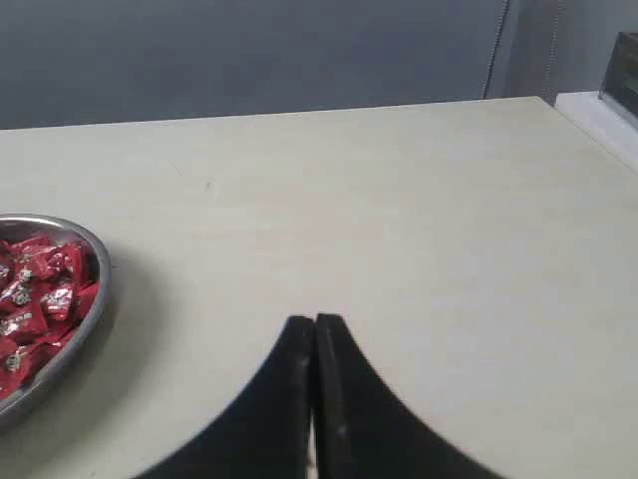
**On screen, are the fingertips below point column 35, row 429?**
no

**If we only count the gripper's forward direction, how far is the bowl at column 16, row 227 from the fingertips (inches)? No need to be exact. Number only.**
11

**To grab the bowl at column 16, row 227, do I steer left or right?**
left

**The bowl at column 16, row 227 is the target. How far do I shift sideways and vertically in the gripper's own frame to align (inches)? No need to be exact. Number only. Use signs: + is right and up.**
-10, -3

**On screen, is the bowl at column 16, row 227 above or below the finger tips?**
above

